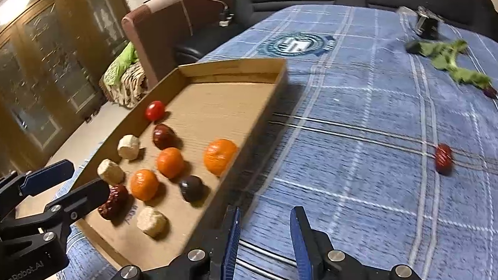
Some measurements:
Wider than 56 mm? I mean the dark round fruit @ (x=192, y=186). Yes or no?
no
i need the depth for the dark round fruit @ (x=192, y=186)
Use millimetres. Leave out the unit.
198
